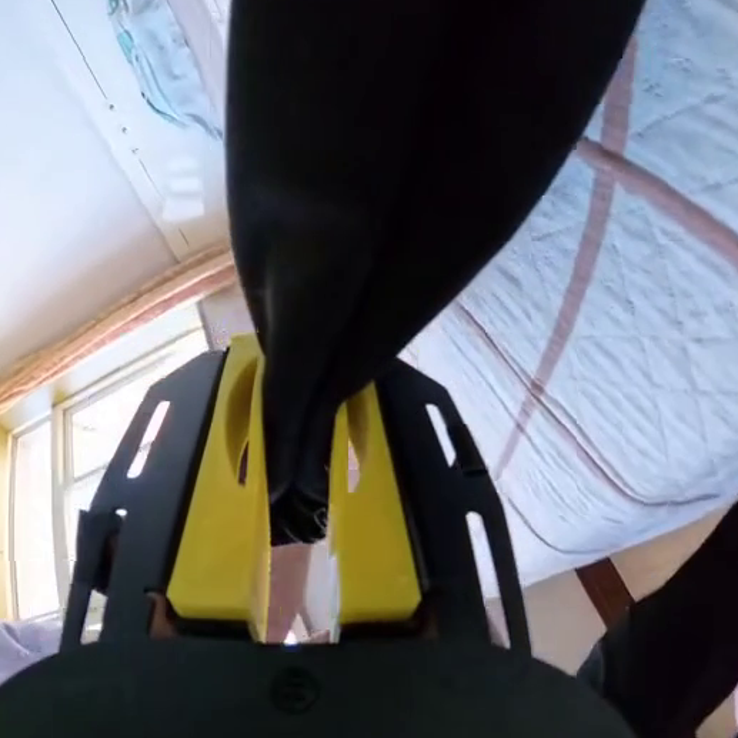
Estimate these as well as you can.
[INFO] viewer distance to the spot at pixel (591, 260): 0.26 meters
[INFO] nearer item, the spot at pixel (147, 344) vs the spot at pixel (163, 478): the spot at pixel (163, 478)
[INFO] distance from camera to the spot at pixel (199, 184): 1.78 meters
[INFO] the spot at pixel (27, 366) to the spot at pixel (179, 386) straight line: 2.72 meters
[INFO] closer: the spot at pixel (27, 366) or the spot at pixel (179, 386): the spot at pixel (179, 386)
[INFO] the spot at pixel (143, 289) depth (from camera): 1.97 meters
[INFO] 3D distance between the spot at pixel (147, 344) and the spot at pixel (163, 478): 2.56 meters
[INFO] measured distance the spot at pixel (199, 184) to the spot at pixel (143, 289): 0.67 meters
